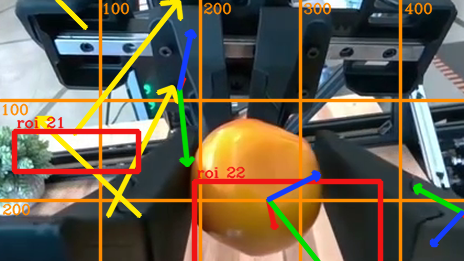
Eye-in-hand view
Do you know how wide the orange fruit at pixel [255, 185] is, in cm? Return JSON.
{"value_cm": 3.2}

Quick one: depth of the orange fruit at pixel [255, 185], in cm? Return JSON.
{"value_cm": 7.8}

